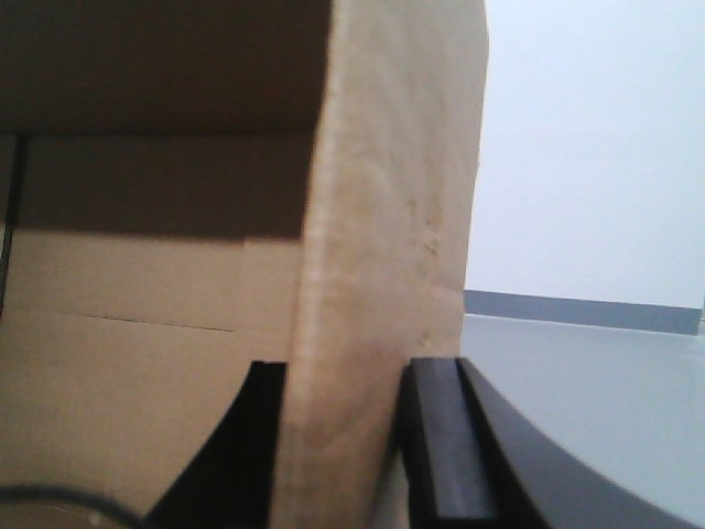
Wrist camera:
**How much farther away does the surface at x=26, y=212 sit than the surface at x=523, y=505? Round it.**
Around 36 centimeters, I think.

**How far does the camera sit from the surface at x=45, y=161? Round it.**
42 centimeters.

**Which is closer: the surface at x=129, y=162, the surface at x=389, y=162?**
The surface at x=389, y=162 is nearer.

